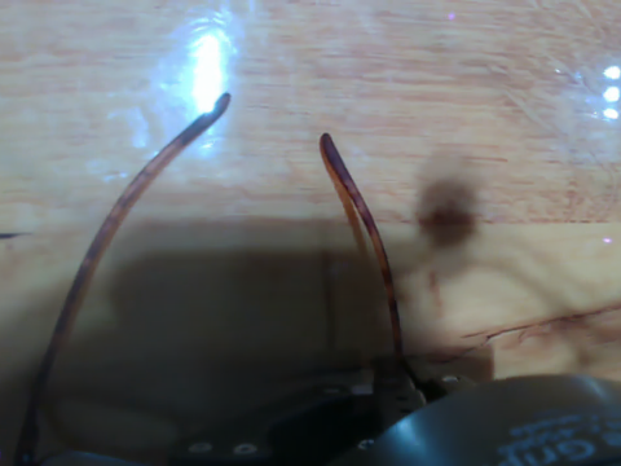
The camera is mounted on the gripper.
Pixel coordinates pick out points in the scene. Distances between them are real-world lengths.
What is the direct line distance between the spot at pixel 361,62 and the spot at pixel 359,91?
10 mm.

Depth of the spot at pixel 361,62 from the viewer?
215 mm.

I'd like the distance from the camera to the spot at pixel 163,209.
205 mm.

I'd like the distance from the camera to the spot at pixel 206,363.
215 mm.

From the camera, how far is the spot at pixel 450,197?
228 mm.

From the camera, how far is the spot at pixel 256,82?
207 mm.

How far off is the spot at pixel 359,91 from whoever took this picture?
216 mm.

